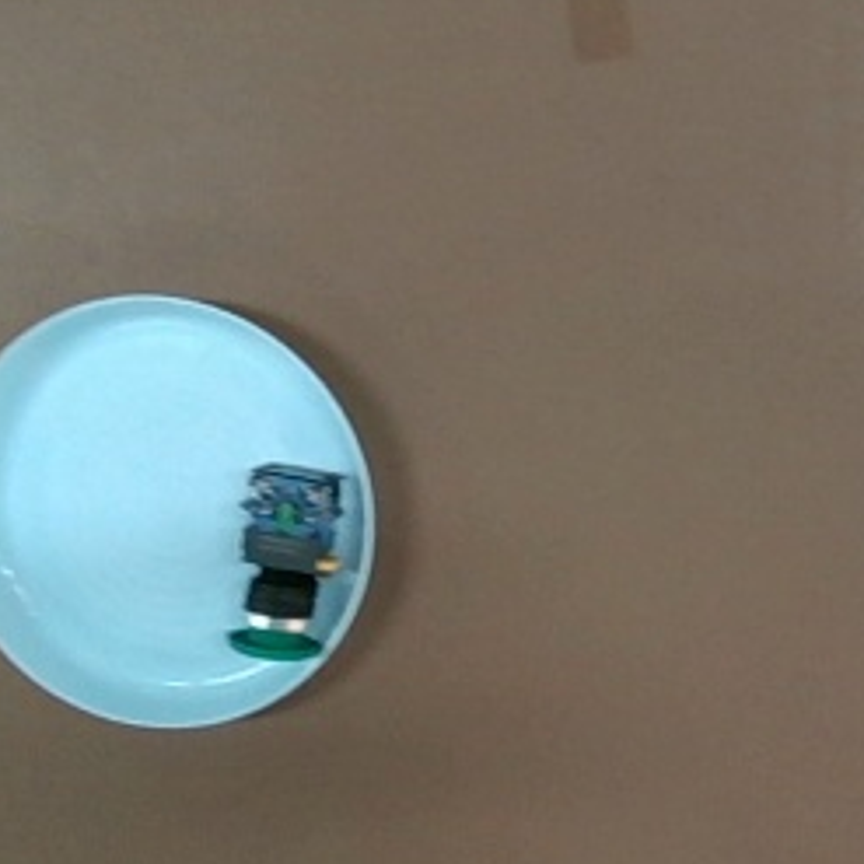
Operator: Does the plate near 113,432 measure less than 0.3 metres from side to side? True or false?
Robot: true
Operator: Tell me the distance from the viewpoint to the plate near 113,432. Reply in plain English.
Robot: The distance between the lens and the plate near 113,432 is 22.7 inches.
